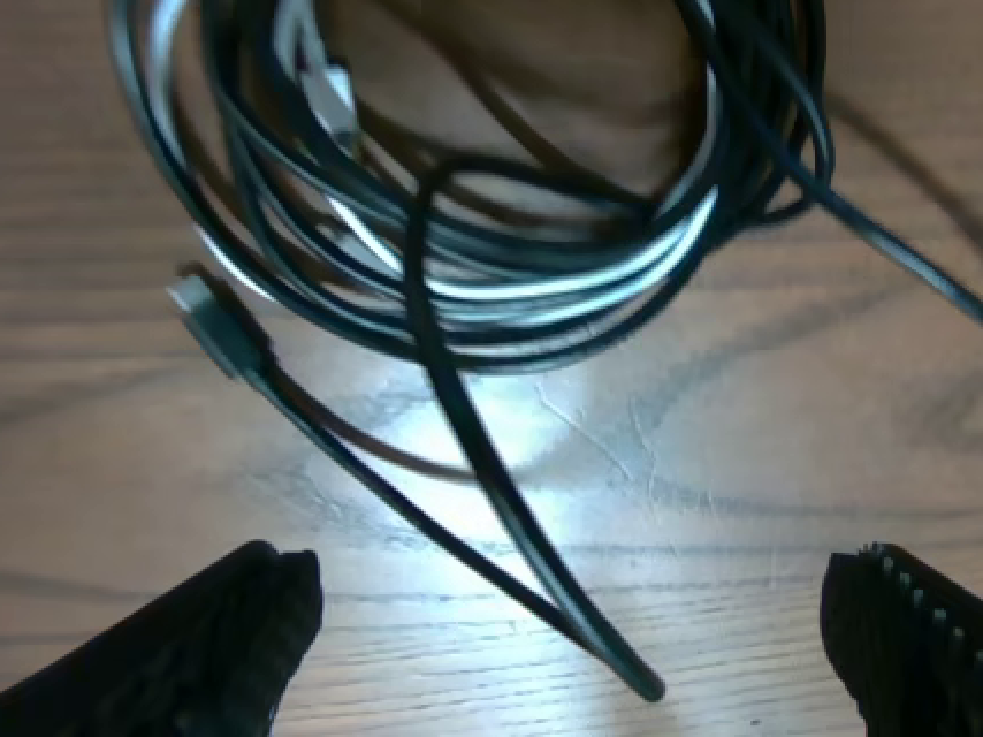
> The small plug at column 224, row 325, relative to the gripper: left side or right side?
left
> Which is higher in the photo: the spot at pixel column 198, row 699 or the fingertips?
the fingertips
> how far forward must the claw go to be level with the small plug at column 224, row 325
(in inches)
about 4.0in
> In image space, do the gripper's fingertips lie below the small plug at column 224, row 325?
yes
